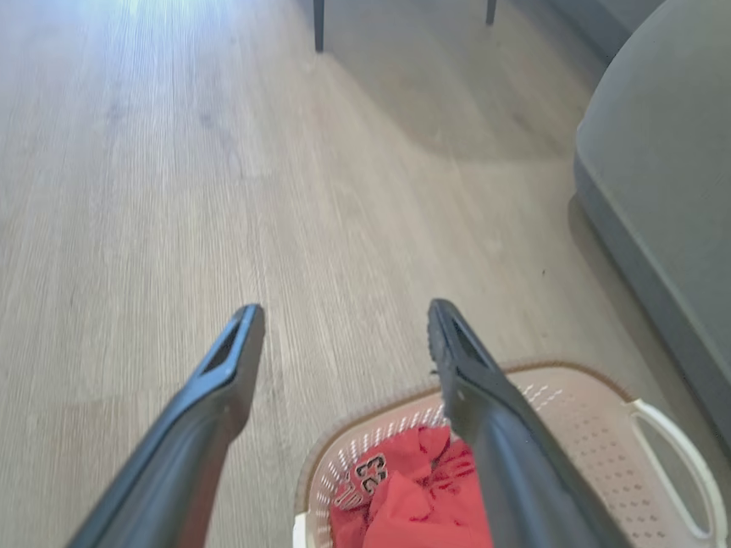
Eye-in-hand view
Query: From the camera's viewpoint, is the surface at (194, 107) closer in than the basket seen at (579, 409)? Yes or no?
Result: no
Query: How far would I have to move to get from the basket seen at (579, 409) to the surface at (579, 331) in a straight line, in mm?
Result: about 180 mm
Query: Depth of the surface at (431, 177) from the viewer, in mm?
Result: about 682 mm
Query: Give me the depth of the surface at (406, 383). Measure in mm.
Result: about 509 mm
